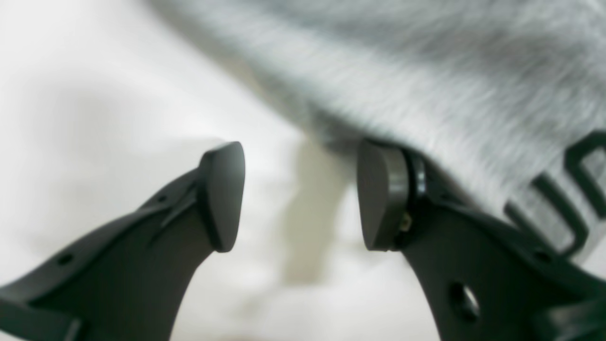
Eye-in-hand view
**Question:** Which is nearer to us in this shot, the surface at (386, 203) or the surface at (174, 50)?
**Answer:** The surface at (386, 203).

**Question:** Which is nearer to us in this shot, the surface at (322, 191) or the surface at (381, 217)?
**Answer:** The surface at (381, 217).

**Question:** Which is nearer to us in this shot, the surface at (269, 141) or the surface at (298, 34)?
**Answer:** The surface at (298, 34).

